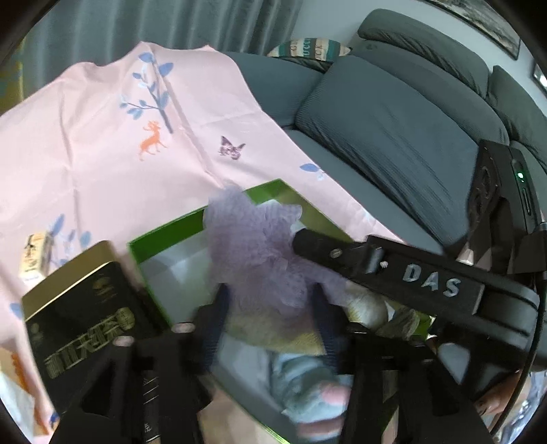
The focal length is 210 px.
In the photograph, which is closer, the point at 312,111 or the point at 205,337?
the point at 205,337

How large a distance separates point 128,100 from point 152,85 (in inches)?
2.26

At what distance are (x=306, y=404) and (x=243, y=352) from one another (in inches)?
3.84

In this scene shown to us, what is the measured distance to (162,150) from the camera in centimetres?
32.9

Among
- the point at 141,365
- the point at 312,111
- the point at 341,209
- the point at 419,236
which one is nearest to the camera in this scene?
the point at 141,365

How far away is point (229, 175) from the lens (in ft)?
1.170

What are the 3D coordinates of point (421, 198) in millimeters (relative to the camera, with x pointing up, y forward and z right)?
(93, 450, 397)

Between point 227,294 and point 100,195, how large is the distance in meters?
0.309

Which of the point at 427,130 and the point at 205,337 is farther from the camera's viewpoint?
the point at 427,130

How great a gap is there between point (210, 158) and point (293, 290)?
1.030 ft

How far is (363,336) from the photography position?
0.074 metres

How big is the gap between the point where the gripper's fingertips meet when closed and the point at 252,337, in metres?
0.046

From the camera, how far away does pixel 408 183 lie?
1.514 feet

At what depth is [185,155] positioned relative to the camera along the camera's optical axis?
339 millimetres

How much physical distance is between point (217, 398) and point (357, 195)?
0.482 m

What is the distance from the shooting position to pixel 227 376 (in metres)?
0.171

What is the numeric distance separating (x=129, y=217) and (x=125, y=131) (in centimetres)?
19.7

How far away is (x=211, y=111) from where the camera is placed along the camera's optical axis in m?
0.373

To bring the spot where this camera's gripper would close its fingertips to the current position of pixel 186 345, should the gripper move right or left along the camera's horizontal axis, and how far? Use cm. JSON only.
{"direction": "left", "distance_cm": 3.3}

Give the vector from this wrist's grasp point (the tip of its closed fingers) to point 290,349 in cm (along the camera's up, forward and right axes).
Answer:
(-4.9, 0.7, 1.4)

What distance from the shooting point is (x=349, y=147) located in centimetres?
53.0

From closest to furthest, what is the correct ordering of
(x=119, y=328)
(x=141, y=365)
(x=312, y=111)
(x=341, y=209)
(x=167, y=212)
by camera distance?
(x=141, y=365) < (x=119, y=328) < (x=167, y=212) < (x=341, y=209) < (x=312, y=111)

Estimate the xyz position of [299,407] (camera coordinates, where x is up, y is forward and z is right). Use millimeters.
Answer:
(-124, 112, 20)

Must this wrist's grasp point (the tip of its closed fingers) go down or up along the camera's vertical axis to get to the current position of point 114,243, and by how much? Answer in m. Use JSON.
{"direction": "up", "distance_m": 0.023}

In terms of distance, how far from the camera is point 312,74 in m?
0.618

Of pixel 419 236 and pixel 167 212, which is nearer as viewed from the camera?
pixel 167 212

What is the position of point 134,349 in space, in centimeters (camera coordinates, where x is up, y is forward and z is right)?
(-4.6, 6.1, -5.5)
